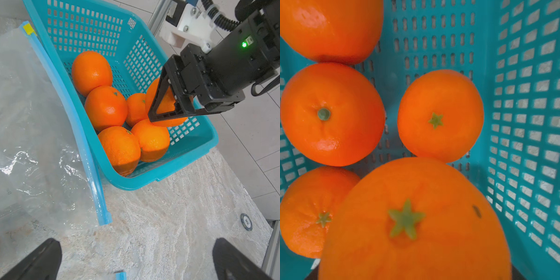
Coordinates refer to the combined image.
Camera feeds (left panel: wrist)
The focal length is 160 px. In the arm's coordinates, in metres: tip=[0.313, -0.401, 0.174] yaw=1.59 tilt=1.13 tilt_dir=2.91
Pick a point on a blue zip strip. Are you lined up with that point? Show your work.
Blue zip strip: at (69, 103)
Going straight down, the gripper lands at: (80, 255)
Gap right in the image ≈ -0.060 m
Gap up in the image ≈ 0.124 m
Image right, in the arm's axes = (cos(yaw), sin(yaw)) = (cos(1.59), sin(1.59)) = (-0.019, 1.000)
Image up, in the arm's axes = (-sin(yaw), cos(yaw)) = (-1.000, -0.019)
Move = gap right × image right + gap up × image up = -0.060 × (-0.019, 1.000) + 0.124 × (-1.000, -0.019) = (-0.123, -0.062) m
Target = tip + move = (0.313, -0.401) + (-0.123, -0.062) = (0.190, -0.463) m
Length of the move = √((-0.123)² + (-0.062)²) = 0.138 m
Lined up (within 0.02 m)? 0.138 ≥ 0.02, so no
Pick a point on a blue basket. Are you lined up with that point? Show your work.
Blue basket: at (183, 162)
Going straight down, the gripper lands at: (80, 255)
Gap right in the image ≈ 0.109 m
Gap up in the image ≈ 0.109 m
Image right, in the arm's axes = (cos(yaw), sin(yaw)) = (cos(1.59), sin(1.59)) = (-0.019, 1.000)
Image up, in the arm's axes = (-sin(yaw), cos(yaw)) = (-1.000, -0.019)
Move = gap right × image right + gap up × image up = 0.109 × (-0.019, 1.000) + 0.109 × (-1.000, -0.019) = (-0.111, 0.107) m
Target = tip + move = (0.313, -0.401) + (-0.111, 0.107) = (0.202, -0.294) m
Length of the move = √((-0.111)² + 0.107²) = 0.154 m
Lined up (within 0.02 m)? 0.154 ≥ 0.02, so no
